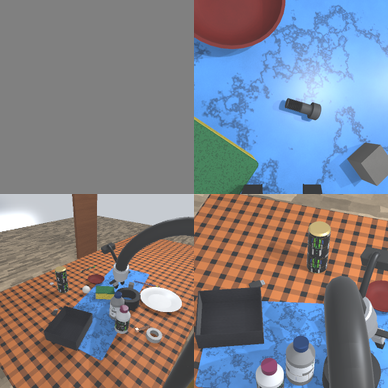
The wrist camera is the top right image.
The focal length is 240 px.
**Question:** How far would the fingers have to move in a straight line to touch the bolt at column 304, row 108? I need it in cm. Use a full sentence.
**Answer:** From the fingertips, the distance to the bolt at column 304, row 108 comes to 7.7 centimeters.

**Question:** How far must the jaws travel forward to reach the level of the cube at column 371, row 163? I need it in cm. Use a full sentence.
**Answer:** The forward distance from the fingertips along the approach axis to the cube at column 371, row 163 is 4.9 centimeters.

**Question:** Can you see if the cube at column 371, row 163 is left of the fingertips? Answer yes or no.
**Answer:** no

